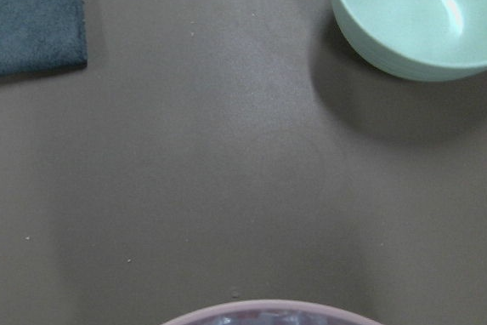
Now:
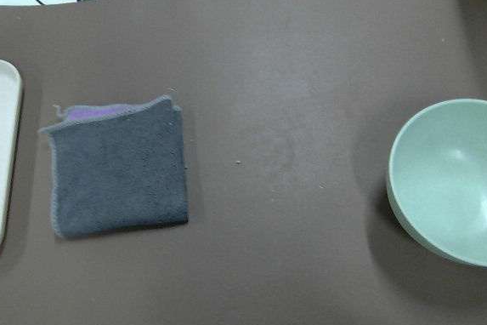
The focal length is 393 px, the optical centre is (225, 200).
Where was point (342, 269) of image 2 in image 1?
[278, 109]
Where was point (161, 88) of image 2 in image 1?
out of view
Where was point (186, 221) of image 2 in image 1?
[84, 64]
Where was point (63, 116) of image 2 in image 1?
out of view
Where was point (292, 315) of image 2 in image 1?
[218, 166]
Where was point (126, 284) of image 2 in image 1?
[10, 144]
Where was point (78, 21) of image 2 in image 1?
out of view
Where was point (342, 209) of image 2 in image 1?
[279, 39]
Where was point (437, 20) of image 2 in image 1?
out of view
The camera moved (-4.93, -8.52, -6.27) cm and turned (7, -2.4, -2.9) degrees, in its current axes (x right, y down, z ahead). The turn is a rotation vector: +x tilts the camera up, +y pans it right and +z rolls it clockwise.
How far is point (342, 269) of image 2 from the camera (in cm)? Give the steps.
Same point in image 1: (278, 109)
Lens distortion: small
With the camera's turn undone = (278, 109) rotated by (-7, 2.4, 2.9) degrees = (297, 161)
Shift in y = 161 - 269 = -108 px
Pixels from centre = 161 - 200 = -39 px
Depth = (focal length * move down - pixels from centre * move ahead) / shift = (393 * (-8.52) - (-39) * (-6.27)) / (-108) = (-3348.36 - 244.53) / (-108) = -3592.89 / (-108) = 33.3 cm
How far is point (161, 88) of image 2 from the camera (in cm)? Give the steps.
Same point in image 1: out of view, so can't triangulate
Depth by eye ~ 40.5 cm
